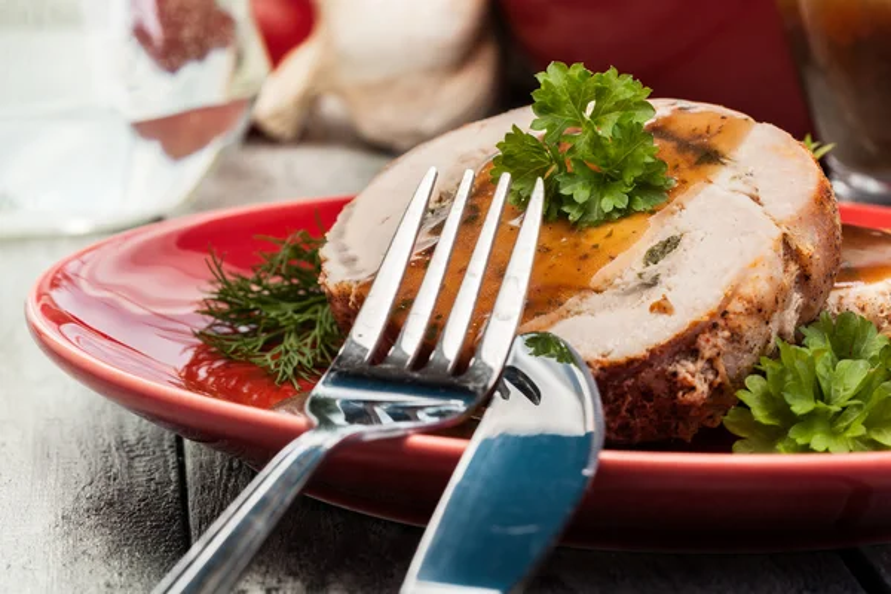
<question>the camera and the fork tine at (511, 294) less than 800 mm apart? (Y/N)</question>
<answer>Y</answer>
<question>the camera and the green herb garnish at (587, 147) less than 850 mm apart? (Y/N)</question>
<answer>Y</answer>
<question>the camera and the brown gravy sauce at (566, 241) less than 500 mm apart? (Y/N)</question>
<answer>Y</answer>
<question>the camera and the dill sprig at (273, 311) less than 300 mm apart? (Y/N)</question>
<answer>N</answer>
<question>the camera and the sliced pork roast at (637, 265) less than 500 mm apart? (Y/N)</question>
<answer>Y</answer>
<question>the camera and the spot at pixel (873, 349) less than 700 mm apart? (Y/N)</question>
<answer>Y</answer>
